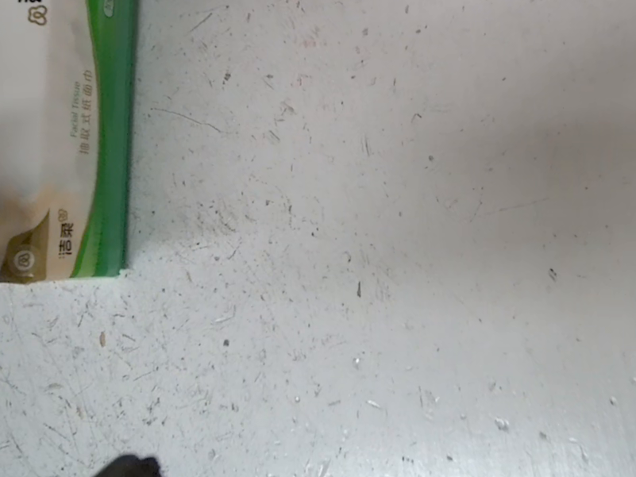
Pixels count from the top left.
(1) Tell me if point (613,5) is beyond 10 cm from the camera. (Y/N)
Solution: Y
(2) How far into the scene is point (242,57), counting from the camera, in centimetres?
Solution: 25.6 cm
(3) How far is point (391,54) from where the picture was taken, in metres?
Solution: 0.224 m
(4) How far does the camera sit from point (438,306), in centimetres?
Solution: 21.3 cm
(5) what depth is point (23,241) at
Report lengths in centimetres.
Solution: 23.3 cm
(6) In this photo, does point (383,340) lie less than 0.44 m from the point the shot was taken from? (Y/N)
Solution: Y
